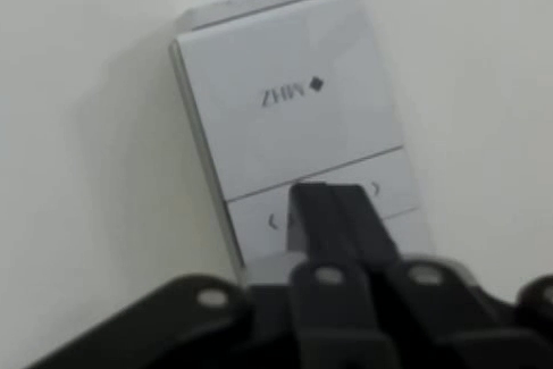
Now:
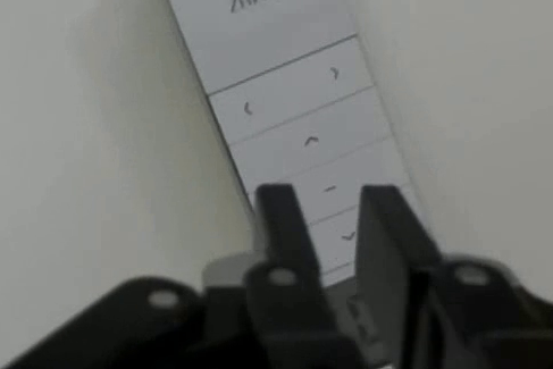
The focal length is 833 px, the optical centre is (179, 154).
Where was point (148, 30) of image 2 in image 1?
[155, 119]
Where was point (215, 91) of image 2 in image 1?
[234, 197]
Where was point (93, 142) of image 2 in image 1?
[76, 249]
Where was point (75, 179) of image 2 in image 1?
[48, 294]
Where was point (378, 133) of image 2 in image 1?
hidden
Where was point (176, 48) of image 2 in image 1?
[186, 144]
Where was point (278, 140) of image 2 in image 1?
hidden
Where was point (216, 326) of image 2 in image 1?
on the gripper
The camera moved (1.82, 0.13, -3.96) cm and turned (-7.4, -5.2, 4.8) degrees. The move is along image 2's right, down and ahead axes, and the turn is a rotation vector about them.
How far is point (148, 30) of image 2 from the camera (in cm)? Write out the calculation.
Same point in image 1: (155, 119)
Lens distortion: small
With the camera's turn undone = (155, 119) rotated by (7.4, 5.2, -4.8) degrees = (223, 9)
Shift in x = 223 - 148 = 75 px
Pixels from centre = 223 - 179 = 44 px
Depth = (focal length · move right - pixels from centre · move ahead) / shift = (833 · 1.82 - 44 · (-3.96)) / 75 = (1516.06 - (-174.24)) / 75 = 1690.3 / 75 = 22.5 cm
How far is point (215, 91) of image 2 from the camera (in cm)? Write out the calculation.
Same point in image 1: (234, 197)
Lens distortion: small
With the camera's turn undone = (234, 197) rotated by (7.4, 5.2, -4.8) degrees = (310, 81)
Shift in x = 310 - 215 = 95 px
Pixels from centre = 310 - 179 = 131 px
Depth = (focal length · move right - pixels from centre · move ahead) / shift = (833 · 1.82 - 131 · (-3.96)) / 95 = (1516.06 - (-518.76)) / 95 = 2034.82 / 95 = 21.4 cm
